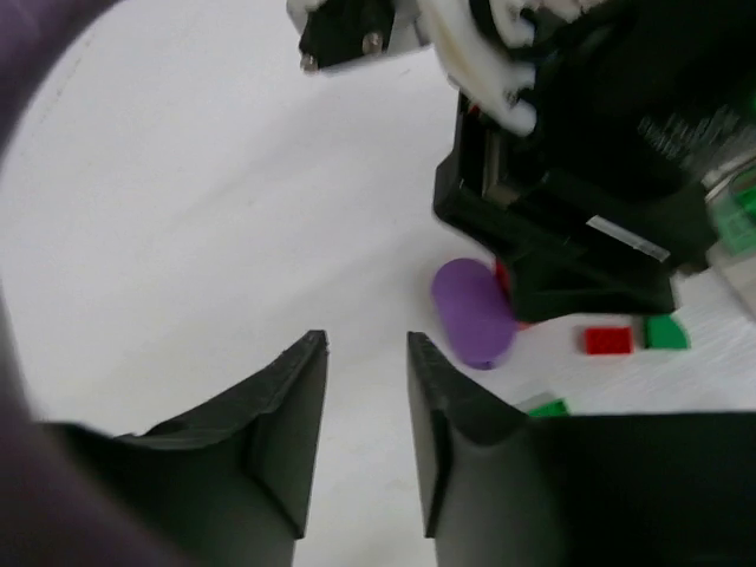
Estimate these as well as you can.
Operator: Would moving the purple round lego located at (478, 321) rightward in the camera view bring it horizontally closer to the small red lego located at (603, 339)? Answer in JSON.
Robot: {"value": "yes"}
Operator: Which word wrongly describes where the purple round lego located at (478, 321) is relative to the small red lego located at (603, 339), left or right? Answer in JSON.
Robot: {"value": "right"}
